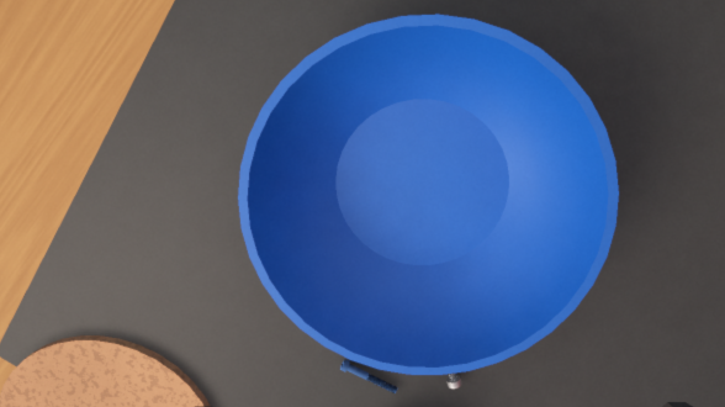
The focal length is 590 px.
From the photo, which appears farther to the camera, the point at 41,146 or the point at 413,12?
the point at 41,146

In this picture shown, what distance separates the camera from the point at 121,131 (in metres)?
0.22

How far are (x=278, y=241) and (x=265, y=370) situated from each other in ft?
0.24

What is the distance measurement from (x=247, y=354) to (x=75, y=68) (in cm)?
13.0

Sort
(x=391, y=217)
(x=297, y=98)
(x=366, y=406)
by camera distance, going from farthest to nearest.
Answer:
1. (x=366, y=406)
2. (x=391, y=217)
3. (x=297, y=98)

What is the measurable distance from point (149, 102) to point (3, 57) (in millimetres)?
57

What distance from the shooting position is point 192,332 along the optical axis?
246mm

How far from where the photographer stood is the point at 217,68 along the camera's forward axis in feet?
0.70

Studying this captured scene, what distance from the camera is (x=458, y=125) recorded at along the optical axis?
207 mm

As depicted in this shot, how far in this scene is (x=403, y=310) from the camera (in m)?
0.22

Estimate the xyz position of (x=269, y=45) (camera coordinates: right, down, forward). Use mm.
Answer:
(-33, -56, 208)

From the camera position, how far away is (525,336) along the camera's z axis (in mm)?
197

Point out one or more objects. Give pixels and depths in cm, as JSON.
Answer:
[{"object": "bolt", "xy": [454, 381], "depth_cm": 23.6}, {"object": "bowl", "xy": [428, 195], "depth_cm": 21.6}]

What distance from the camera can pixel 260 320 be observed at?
9.50 inches

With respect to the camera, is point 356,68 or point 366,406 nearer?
point 356,68

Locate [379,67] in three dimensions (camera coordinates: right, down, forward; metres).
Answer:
(0.005, -0.044, 0.192)

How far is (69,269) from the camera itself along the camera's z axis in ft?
0.79

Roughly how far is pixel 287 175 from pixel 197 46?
0.188ft
